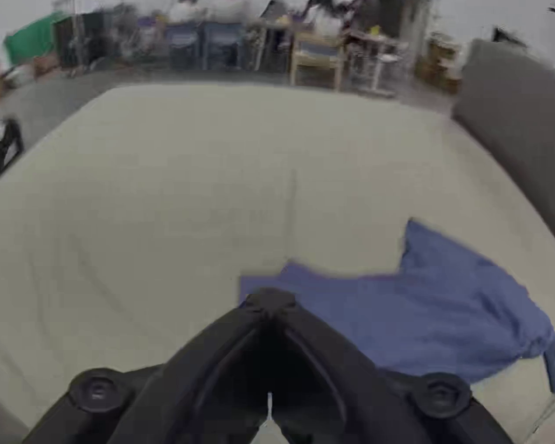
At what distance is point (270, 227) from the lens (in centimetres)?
49.0

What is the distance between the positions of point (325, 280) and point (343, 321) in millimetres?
79

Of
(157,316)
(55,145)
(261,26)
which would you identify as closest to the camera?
(157,316)

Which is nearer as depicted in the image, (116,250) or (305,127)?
(116,250)

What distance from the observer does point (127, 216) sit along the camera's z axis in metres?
0.473

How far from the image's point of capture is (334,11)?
1.918 m

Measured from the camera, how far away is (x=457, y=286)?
1.331 feet

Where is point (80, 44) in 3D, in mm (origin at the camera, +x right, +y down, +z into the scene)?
(-3695, -3087, 2760)

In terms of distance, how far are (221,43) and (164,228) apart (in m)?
2.901

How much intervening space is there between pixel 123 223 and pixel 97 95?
3070 mm

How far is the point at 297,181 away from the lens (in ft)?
1.945

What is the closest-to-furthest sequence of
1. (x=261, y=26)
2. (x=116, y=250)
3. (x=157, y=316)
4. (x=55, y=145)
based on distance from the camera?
1. (x=157, y=316)
2. (x=116, y=250)
3. (x=55, y=145)
4. (x=261, y=26)

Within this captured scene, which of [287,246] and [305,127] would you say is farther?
[305,127]

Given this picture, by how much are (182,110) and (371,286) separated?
2.880ft

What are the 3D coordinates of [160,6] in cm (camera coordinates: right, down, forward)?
(-277.0, -488.8, 381.6)

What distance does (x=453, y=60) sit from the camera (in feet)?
12.565

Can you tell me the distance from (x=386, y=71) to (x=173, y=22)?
394.6 cm

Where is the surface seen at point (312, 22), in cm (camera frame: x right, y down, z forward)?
(40.8, -220.1, 213.3)

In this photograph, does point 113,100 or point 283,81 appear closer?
point 113,100

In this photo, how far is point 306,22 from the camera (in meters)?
2.324

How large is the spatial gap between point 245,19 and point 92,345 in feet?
10.126

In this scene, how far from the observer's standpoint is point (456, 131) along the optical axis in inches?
37.31

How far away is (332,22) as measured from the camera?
197.1cm
